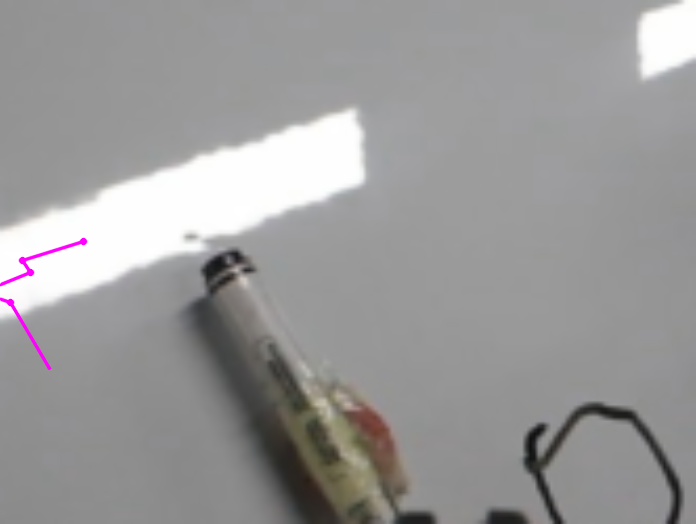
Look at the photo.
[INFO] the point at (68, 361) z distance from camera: 31 cm
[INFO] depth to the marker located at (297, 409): 30 cm
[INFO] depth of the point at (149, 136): 34 cm
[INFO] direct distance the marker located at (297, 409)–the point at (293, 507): 3 cm
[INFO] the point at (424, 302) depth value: 35 cm
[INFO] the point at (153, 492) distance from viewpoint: 30 cm
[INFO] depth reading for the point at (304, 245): 35 cm
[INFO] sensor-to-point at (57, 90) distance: 34 cm
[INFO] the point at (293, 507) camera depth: 31 cm
